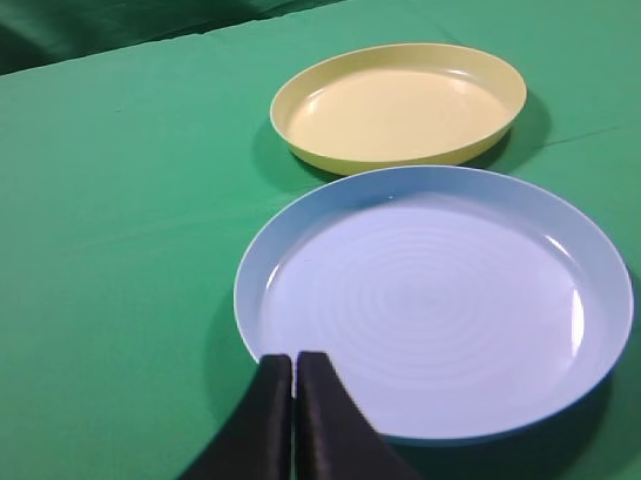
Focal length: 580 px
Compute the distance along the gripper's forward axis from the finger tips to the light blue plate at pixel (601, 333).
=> 13.8cm.
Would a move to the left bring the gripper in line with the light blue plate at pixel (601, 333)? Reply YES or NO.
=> NO.
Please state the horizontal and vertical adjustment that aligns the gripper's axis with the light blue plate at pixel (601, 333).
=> Right: 14.4cm / down: 6.4cm.
